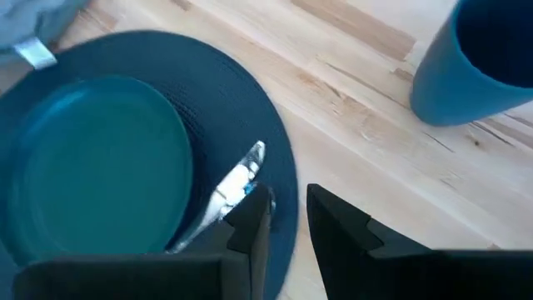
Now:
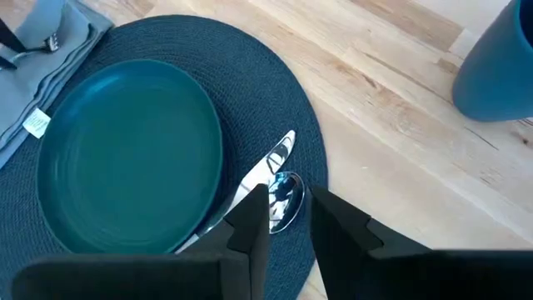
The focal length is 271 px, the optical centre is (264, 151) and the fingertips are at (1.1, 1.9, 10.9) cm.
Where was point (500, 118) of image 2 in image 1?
[454, 123]
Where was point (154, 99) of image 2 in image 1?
[122, 115]
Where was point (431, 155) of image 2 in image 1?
[395, 160]
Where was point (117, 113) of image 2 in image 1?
[82, 131]
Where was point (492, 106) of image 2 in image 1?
[444, 111]
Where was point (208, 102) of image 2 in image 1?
[176, 116]
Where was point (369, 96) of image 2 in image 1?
[334, 105]
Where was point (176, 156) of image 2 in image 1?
[145, 171]
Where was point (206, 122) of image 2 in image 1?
[175, 137]
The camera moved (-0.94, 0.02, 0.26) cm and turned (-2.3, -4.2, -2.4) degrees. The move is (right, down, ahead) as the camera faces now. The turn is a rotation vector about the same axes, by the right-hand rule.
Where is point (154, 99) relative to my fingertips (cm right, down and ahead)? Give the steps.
Match in image 1: (122, 115)
Lens distortion: small
Without the rotation = (122, 115) rotated by (2.3, 4.2, 2.4) degrees = (147, 100)
Shift in x = 147 - 154 = -7 px, too small to triangulate
Depth ≈ 29.1 cm
Right of the camera = (x - centre x) · depth / focal length = (154 - 264) · 29.1 / 271 = -11.8 cm
Down from the camera = (y - centre y) · depth / focal length = (99 - 151) · 29.1 / 271 = -5.6 cm
From the fingertips = (right, down, depth) - fingertips = (-11.8, -5.6, 29.1) - (1.1, 1.9, 10.9) = (-12.9, -7.5, 18.2) cm
Would closing now pinch that exact spot? no
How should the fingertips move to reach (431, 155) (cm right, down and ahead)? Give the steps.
Match in image 1: (395, 160)
Lens distortion: small, but the parallax is too slight for a reliable depth
Depth ≈ 23.3 cm
Right of the camera ≈ 14.6 cm
Down from the camera ≈ 0.4 cm
From the fingertips = (right, down, depth) - fingertips = (14.6, 0.4, 23.3) - (1.1, 1.9, 10.9) = (13.5, -1.5, 12.4) cm
Would closing now pinch that exact spot? no
